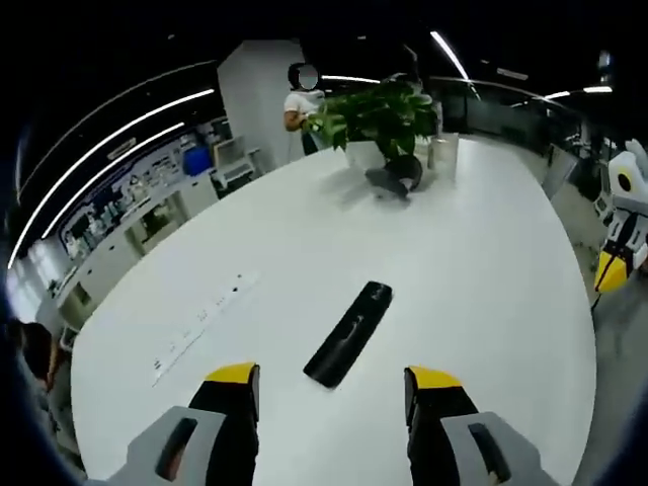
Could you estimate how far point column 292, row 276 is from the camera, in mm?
It's about 345 millimeters away.
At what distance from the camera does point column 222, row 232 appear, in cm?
54 centimeters, roughly.
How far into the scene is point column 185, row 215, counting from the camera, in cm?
Point column 185, row 215 sits about 199 centimeters away.
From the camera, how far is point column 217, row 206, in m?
Its depth is about 0.75 meters.
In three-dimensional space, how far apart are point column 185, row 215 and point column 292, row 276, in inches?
Estimated: 94 inches.
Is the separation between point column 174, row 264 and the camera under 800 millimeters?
Yep
